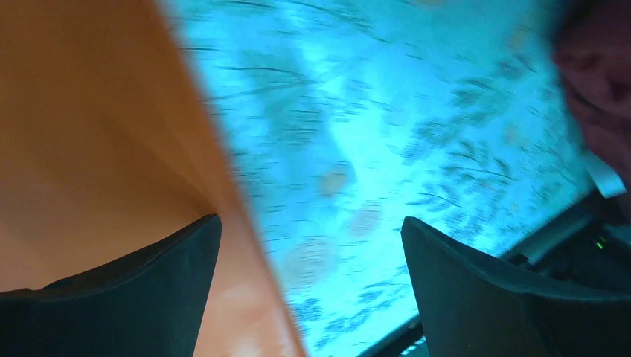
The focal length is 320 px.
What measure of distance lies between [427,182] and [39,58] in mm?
193

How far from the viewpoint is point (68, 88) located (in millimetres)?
109

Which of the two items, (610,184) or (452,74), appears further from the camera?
(610,184)

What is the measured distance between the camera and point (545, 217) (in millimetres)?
284

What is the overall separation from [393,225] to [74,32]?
0.18 m

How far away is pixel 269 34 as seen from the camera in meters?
0.13

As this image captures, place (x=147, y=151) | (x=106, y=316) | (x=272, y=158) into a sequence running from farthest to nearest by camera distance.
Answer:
(x=272, y=158)
(x=147, y=151)
(x=106, y=316)

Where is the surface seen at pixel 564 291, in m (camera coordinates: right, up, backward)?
(0.052, -0.023, -0.067)

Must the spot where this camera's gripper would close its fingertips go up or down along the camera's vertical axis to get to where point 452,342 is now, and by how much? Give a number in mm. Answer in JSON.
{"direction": "down", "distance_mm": 30}

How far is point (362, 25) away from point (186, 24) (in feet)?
0.25

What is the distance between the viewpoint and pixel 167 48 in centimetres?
11.7

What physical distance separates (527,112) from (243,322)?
229 millimetres

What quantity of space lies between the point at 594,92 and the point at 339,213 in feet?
0.58

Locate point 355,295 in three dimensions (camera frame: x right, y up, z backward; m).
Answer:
(0.026, -0.077, -0.218)

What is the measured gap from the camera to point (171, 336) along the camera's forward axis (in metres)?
0.10

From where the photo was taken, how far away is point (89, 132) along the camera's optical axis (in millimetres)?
117

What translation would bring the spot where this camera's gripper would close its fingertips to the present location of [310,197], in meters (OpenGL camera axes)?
(-0.001, 0.010, -0.021)

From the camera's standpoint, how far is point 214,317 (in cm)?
17.5

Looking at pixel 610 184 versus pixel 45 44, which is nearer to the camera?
pixel 45 44

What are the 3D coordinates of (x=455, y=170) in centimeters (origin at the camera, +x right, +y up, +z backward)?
(9.0, 0.7, -20.9)

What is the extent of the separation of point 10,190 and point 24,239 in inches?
0.83

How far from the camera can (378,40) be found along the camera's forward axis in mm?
150

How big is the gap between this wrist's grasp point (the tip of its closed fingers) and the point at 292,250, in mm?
37

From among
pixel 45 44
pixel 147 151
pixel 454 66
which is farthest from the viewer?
pixel 454 66

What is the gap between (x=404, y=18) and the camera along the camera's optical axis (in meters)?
0.15

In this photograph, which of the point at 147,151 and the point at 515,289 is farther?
the point at 147,151

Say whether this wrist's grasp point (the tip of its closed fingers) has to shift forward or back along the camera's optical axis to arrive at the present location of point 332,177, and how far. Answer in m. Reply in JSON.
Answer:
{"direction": "forward", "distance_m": 0.022}
